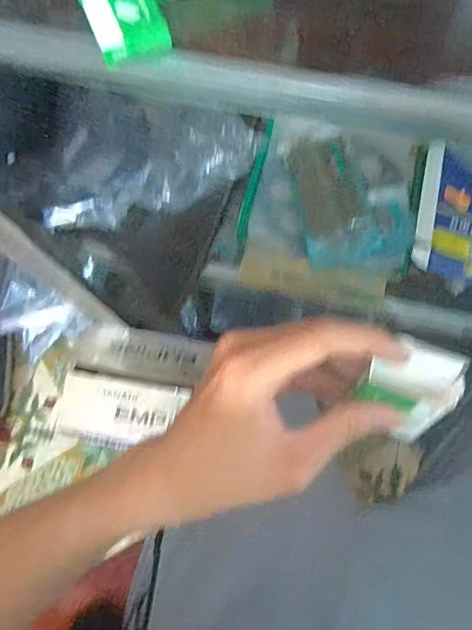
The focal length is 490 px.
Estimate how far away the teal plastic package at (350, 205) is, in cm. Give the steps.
Edge pixels: (350, 139), (350, 270)
Physical size ≈ 18.1 cm
Size in the image = 270 − 139 = 131 px
Distance from the camera = focal length × physical size ÷ size in the image = 490 × 18.1 ÷ 131 = 67.7 cm
